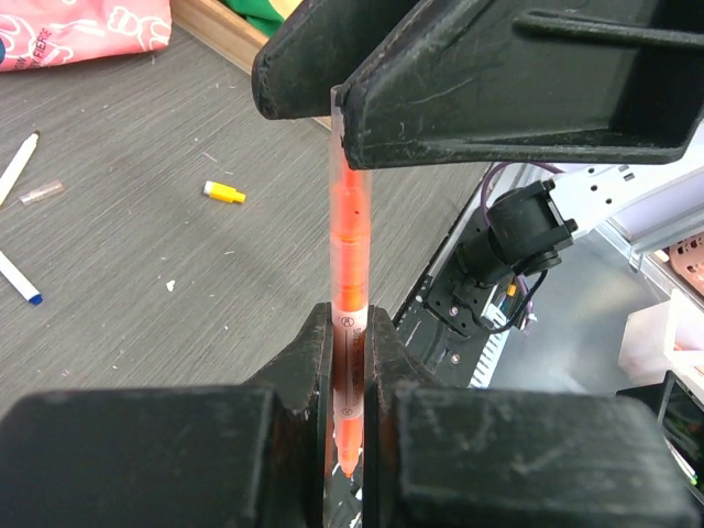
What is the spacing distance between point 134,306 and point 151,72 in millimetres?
274

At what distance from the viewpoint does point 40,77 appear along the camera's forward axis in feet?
1.37

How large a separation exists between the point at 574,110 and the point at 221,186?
1.297 feet

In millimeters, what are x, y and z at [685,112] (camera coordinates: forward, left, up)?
(94, -74, 34)

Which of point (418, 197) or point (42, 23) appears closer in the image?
point (42, 23)

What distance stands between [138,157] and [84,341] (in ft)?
0.62

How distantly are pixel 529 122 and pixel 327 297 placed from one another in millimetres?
377

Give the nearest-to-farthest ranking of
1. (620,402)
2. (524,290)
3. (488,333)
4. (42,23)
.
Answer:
(620,402) < (42,23) < (488,333) < (524,290)

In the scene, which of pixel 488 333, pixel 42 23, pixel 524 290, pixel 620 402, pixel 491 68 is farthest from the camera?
pixel 524 290

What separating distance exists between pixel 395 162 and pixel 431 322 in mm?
441

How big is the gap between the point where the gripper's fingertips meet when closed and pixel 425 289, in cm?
37.4

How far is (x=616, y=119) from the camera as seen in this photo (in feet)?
0.34

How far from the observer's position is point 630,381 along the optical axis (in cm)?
59.5

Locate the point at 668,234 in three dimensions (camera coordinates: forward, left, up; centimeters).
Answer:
(70.3, -52.1, 5.2)

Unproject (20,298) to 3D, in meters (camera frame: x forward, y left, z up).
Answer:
(0.337, 0.264, -0.026)

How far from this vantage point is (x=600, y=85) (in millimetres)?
95

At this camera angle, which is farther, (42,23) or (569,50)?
(42,23)

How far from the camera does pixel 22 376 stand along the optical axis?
31.9cm

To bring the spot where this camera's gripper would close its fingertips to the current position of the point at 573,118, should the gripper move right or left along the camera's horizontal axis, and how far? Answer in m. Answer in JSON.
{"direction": "right", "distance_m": 0.052}

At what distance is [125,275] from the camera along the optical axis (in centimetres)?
37.8

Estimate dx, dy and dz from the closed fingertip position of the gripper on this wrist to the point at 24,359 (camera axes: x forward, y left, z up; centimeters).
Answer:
(17.4, 24.7, -5.4)

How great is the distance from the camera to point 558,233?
0.42m

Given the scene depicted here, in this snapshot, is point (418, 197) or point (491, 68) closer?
point (491, 68)

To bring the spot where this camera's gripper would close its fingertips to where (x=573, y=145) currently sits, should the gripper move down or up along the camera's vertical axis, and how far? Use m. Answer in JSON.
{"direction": "up", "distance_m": 0.043}

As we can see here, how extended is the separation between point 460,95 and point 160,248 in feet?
1.25

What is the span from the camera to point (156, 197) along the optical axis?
1.378ft

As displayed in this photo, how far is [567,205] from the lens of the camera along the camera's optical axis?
0.42 m
